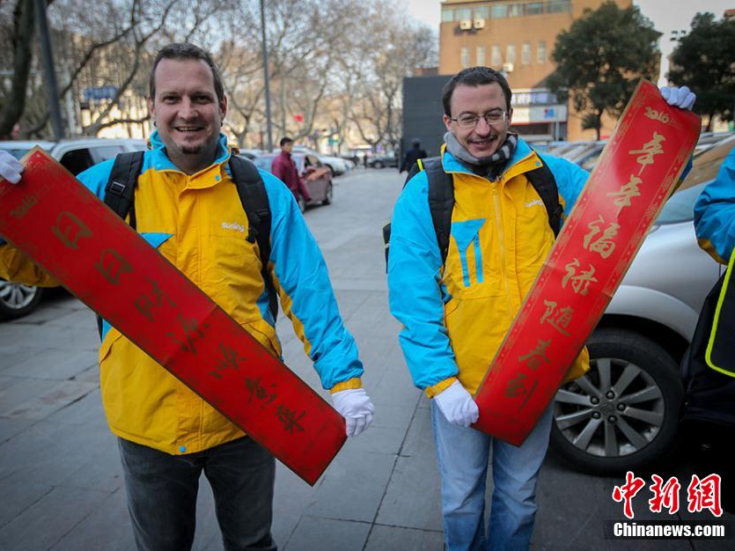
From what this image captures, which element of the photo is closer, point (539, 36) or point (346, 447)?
point (346, 447)

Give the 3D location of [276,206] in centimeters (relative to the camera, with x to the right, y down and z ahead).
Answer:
(-30, -23, 194)

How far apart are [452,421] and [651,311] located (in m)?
1.50

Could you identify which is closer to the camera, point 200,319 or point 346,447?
point 200,319

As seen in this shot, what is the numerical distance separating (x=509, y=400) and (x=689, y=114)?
4.02ft

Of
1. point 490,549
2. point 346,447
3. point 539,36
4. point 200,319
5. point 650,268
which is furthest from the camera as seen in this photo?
point 539,36

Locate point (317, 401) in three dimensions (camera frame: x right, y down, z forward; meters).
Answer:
(-0.17, 0.42, 1.95)

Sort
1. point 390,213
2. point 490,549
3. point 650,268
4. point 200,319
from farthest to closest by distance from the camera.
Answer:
point 390,213, point 650,268, point 490,549, point 200,319

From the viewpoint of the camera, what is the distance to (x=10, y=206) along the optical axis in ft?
5.31

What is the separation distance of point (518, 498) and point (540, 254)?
88 centimetres

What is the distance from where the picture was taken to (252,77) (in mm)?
35913

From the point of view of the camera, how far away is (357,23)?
36747mm

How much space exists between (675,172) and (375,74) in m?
49.2

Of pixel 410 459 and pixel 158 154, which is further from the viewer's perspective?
pixel 410 459

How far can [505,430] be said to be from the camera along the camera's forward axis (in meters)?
2.01

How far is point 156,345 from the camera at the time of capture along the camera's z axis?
1.70 metres

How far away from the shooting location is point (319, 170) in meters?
17.4

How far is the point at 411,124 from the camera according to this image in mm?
18702

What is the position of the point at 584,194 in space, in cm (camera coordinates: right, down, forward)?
(75, -28, 208)

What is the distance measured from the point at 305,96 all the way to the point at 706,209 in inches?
1892

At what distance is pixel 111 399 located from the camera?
1847mm

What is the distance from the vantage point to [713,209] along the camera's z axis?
207cm

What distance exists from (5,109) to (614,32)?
97.8 ft
